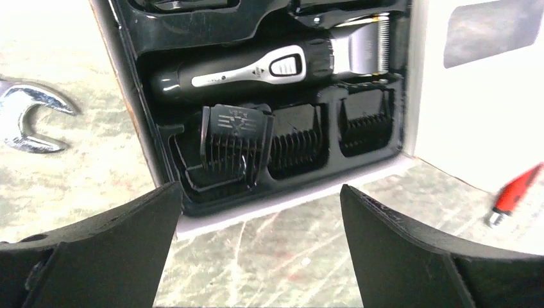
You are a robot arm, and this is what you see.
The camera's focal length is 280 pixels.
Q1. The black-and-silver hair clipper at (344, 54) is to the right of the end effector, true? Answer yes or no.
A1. yes

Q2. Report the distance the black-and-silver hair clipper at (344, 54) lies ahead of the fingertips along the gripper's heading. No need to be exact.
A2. approx. 4 inches

